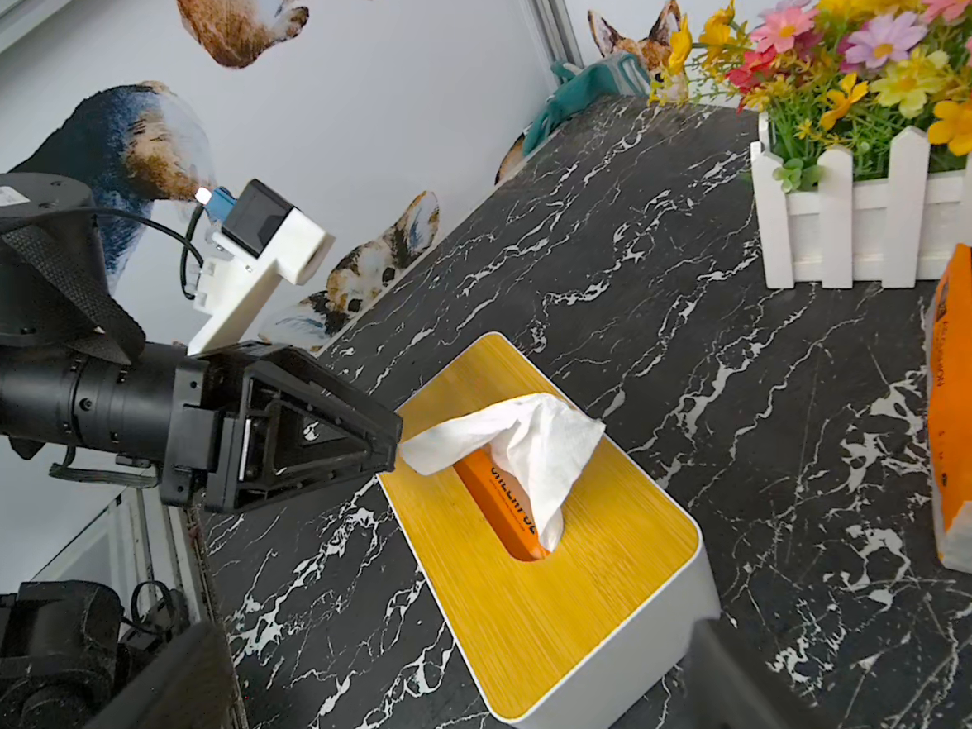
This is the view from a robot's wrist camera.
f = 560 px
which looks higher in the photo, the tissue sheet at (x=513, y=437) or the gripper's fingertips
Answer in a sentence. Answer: The tissue sheet at (x=513, y=437) is higher in the photo.
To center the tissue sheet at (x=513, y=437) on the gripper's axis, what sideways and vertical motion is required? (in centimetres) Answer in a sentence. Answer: Aligning the claw with the tissue sheet at (x=513, y=437) in the gripper frame takes 2.7 cm right and 9.1 cm down.
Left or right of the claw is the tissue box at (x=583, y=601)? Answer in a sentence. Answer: The side of the gripper that the tissue box at (x=583, y=601) is on is the right.
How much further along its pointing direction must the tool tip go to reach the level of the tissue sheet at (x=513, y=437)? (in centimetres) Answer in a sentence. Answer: For the fingertips to be even with the tissue sheet at (x=513, y=437), the arm must advance 17.8 cm.
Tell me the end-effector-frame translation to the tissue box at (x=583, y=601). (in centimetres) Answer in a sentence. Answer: The fingertips will meet the tissue box at (x=583, y=601) after a gripper-frame move of 5.9 cm right, 14.2 cm down and 12.5 cm forward.
